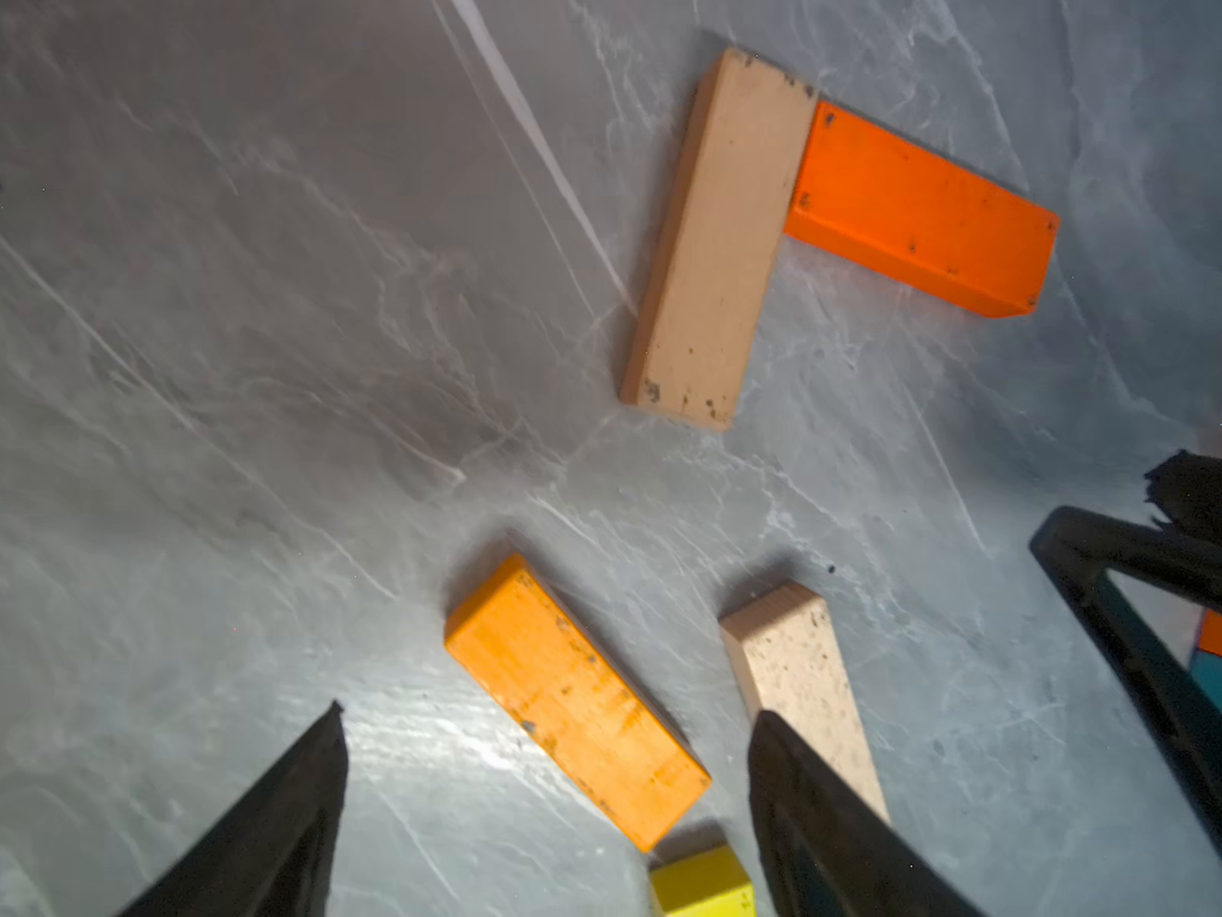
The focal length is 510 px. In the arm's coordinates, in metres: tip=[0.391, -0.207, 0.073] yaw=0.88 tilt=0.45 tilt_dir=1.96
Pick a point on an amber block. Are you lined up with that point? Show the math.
Amber block: at (572, 698)
Spot straight below the gripper: (518, 644)
Gap right in the picture ≈ 0.015 m
Gap up in the picture ≈ -0.016 m
Picture right, in the arm's axes = (cos(yaw), sin(yaw)) = (cos(0.88), sin(0.88)) = (0.637, 0.771)
Picture up, in the arm's axes = (-sin(yaw), cos(yaw)) = (-0.771, 0.637)
Move = gap right * picture right + gap up * picture up = 0.015 * (0.637, 0.771) + (-0.016) * (-0.771, 0.637) = (0.022, 0.001) m
Goal = tip + move = (0.391, -0.207) + (0.022, 0.001) = (0.413, -0.206) m
Length of the move = sqrt(0.022^2 + 0.001^2) = 0.022 m
Lined up (within 0.02 m)? 0.022 >= 0.02, so no
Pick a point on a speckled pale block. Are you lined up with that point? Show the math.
Speckled pale block: at (798, 684)
Spot straight below the gripper: (518, 644)
Gap right in the picture ≈ 0.083 m
Gap up in the picture ≈ -0.019 m
Picture right, in the arm's axes = (cos(yaw), sin(yaw)) = (cos(0.88), sin(0.88)) = (0.637, 0.771)
Picture up, in the arm's axes = (-sin(yaw), cos(yaw)) = (-0.771, 0.637)
Move = gap right * picture right + gap up * picture up = 0.083 * (0.637, 0.771) + (-0.019) * (-0.771, 0.637) = (0.068, 0.052) m
Goal = tip + move = (0.391, -0.207) + (0.068, 0.052) = (0.459, -0.155) m
Length of the move = sqrt(0.068^2 + 0.052^2) = 0.086 m
Lined up (within 0.02 m)? 0.086 >= 0.02, so no
